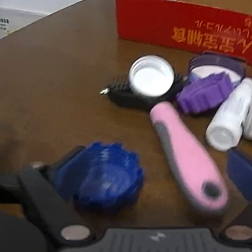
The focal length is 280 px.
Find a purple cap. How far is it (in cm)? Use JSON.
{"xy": [205, 93], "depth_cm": 23.7}
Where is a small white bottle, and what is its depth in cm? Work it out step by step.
Location: (230, 116)
Opposite edges: (220, 106), (245, 119)
Apparent size = sqrt((245 - 220)^2 + (119 - 106)^2) = 28 px
Physical size: about 2.4 cm
Distance from the camera = focal length * physical size / apparent size = 280 * 2.4 / 28 = 24.0 cm
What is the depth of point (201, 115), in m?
0.261
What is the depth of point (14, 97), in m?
0.276
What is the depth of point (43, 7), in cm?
95.7
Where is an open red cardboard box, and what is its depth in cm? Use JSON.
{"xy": [234, 35], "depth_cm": 34.3}
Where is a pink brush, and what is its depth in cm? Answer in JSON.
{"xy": [188, 161], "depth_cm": 18.9}
